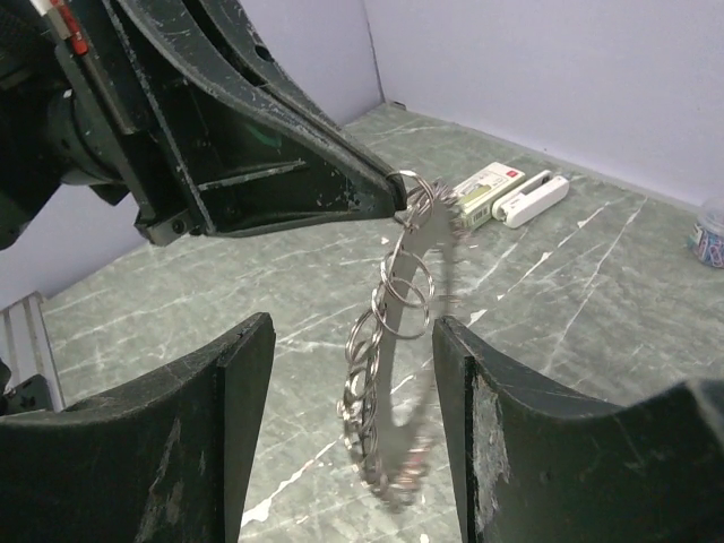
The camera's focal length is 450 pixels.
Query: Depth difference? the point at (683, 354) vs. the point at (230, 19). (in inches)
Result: 9
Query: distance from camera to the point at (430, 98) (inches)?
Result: 33
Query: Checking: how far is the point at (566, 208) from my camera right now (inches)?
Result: 23
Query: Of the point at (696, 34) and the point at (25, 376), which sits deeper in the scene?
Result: point at (25, 376)
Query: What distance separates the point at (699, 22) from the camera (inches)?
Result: 18
